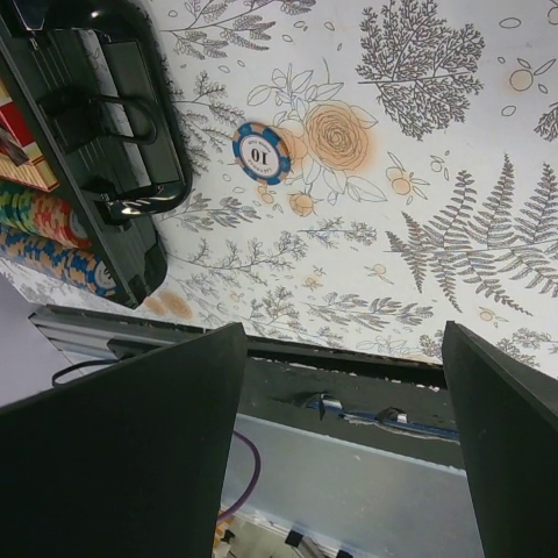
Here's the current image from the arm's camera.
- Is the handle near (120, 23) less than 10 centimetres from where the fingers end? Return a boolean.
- false
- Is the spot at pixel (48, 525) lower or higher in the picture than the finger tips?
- lower
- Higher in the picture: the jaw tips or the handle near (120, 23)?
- the handle near (120, 23)
